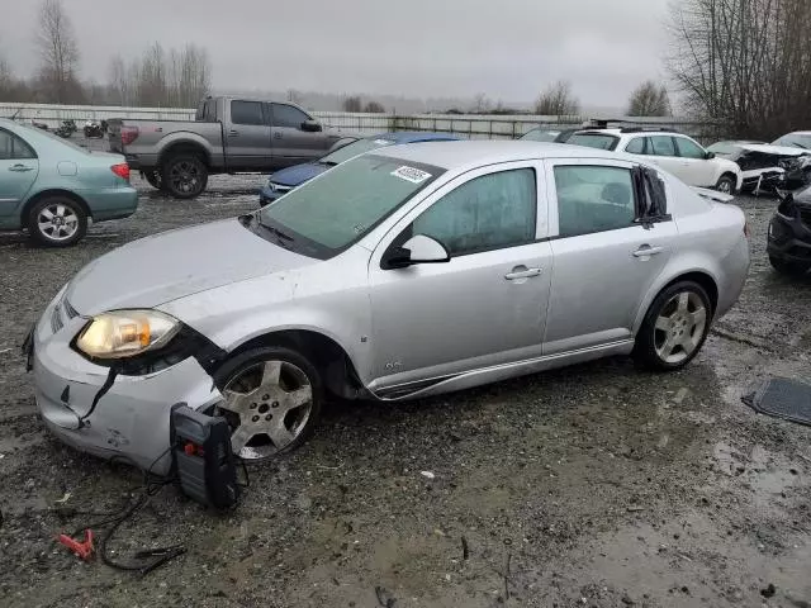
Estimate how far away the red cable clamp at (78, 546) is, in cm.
270.3
